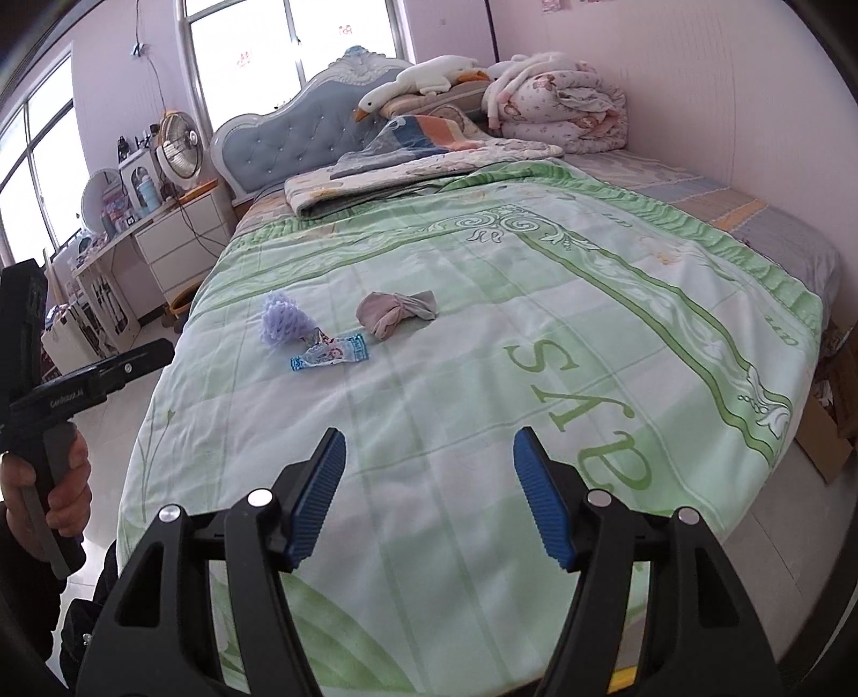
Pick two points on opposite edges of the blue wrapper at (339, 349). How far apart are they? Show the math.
True span: about 6.7 cm
Edges: (301, 355), (366, 345)
Apparent span = sqrt((366 - 301)^2 + (355 - 345)^2) = 66 px
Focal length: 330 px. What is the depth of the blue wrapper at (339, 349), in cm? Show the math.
Distance = focal length * true span / apparent span = 330 * 6.7 / 66 = 33.5 cm
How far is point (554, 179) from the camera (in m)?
0.779
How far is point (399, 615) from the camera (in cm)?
14.6
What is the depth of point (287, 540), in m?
0.062
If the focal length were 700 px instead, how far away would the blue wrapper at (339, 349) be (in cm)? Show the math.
Distance = focal length * true span / apparent span = 700 * 6.7 / 66 = 71.1 cm
